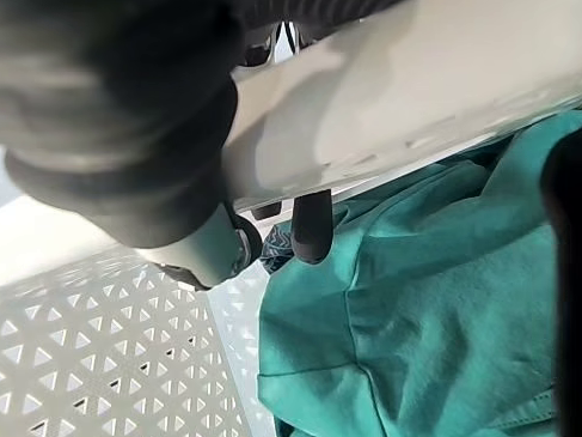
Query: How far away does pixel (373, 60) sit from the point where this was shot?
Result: The camera is 7.6 centimeters from pixel (373, 60).
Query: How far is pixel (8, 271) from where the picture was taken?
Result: Roughly 12.3 centimeters from the viewpoint.
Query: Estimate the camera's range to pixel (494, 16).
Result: The depth is 7.0 centimeters.
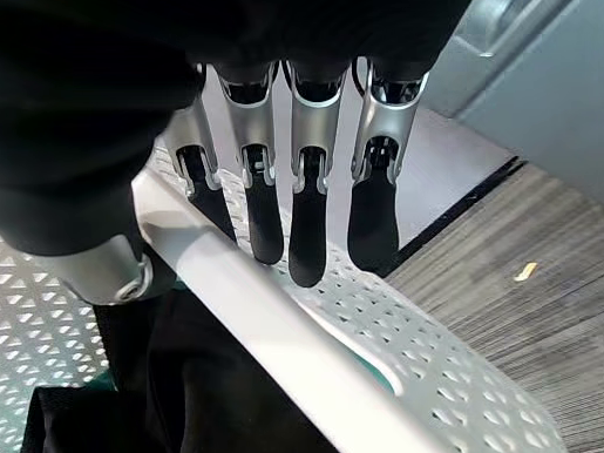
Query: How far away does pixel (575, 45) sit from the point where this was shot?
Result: The camera is 31.9 centimeters from pixel (575, 45).
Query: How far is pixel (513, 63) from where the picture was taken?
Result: Roughly 33.1 centimeters from the viewpoint.
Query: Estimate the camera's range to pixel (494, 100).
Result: The depth is 35.5 centimeters.
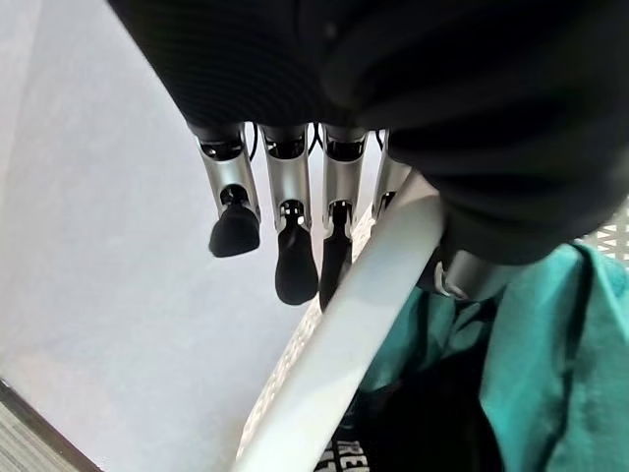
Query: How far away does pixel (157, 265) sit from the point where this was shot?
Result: The camera is 70.0 centimeters from pixel (157, 265).
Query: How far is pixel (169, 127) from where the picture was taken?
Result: Roughly 66.9 centimeters from the viewpoint.
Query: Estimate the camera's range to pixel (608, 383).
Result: The depth is 15.4 centimeters.
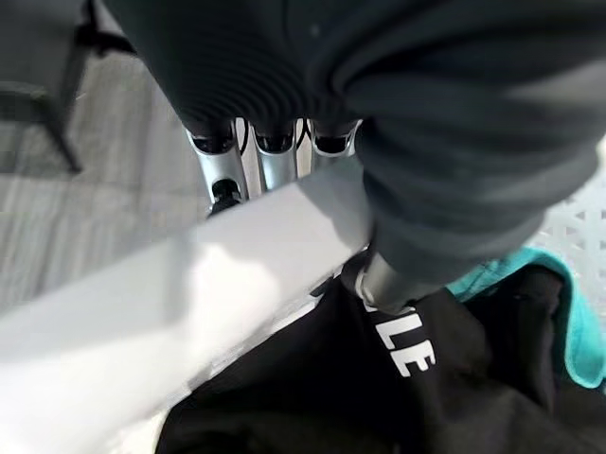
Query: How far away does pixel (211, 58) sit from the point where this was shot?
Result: The camera is 6.2 centimeters from pixel (211, 58).
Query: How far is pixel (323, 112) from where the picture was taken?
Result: Roughly 8.1 centimeters from the viewpoint.
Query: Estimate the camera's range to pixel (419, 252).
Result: The depth is 7.2 centimeters.
